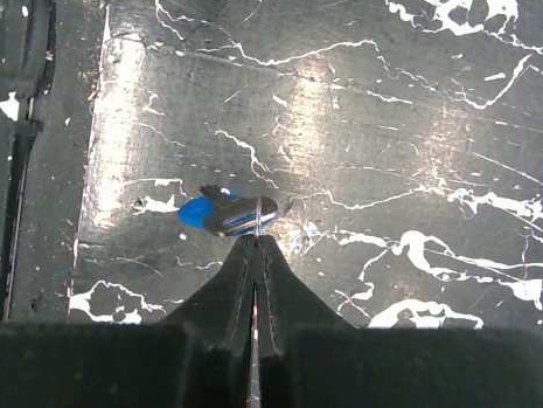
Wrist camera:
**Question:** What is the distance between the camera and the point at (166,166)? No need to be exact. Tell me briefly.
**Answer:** 23 cm.

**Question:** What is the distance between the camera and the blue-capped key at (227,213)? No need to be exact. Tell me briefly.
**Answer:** 15 cm.

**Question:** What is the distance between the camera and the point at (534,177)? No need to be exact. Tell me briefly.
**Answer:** 25 cm.

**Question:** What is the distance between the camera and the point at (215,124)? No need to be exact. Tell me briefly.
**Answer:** 23 cm.

